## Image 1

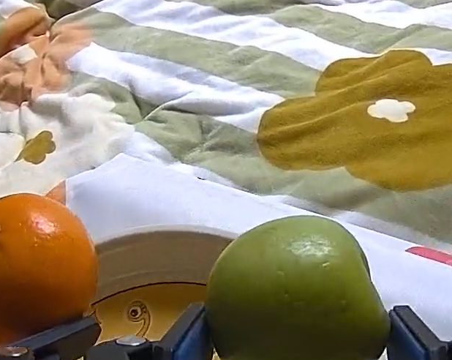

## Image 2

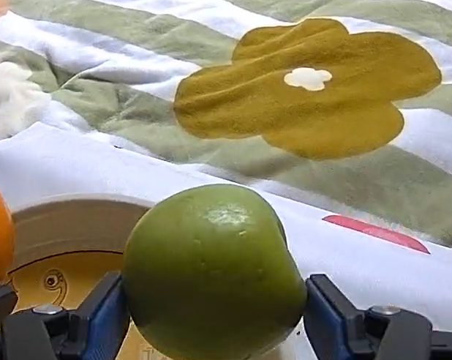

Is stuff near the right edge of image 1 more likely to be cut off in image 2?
No
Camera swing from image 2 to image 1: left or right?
Left
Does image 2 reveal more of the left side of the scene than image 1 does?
No
